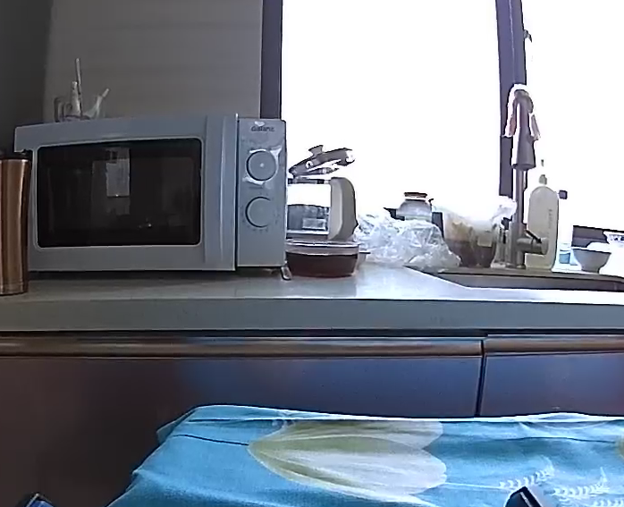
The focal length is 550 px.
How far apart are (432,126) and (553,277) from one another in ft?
1.617

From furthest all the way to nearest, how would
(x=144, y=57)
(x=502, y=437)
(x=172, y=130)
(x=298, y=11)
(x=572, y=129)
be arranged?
1. (x=572, y=129)
2. (x=298, y=11)
3. (x=144, y=57)
4. (x=172, y=130)
5. (x=502, y=437)

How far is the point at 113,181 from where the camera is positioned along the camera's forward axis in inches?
32.42

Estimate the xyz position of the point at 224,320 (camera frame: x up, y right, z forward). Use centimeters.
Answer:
(-8.1, -10.6, 66.6)

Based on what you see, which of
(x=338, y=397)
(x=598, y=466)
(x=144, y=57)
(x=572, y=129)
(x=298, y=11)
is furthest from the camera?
(x=572, y=129)

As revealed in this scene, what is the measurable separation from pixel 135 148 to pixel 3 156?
218 mm

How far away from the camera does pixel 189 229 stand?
0.826m

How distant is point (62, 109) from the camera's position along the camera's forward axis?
3.168 feet

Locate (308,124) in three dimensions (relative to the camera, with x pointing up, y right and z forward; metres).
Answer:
(0.321, -0.005, 1.349)

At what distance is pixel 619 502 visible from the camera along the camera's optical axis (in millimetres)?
327

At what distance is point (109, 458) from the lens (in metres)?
0.651

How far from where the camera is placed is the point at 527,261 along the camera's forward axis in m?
1.249

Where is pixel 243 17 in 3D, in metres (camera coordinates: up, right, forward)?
(0.557, -0.150, 1.202)

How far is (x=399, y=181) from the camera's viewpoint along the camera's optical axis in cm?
139.0

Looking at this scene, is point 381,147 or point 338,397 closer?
point 338,397

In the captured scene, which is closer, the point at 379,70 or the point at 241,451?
the point at 241,451

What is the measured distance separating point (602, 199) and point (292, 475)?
149.7 cm

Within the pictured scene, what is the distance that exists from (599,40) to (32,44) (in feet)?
5.171

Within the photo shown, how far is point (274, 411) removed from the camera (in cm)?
48.0

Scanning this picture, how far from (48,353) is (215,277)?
0.295 meters

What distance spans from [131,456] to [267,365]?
21.8 centimetres

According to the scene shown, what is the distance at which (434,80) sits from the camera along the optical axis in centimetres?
139.9

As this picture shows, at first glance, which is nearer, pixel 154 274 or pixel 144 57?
pixel 154 274
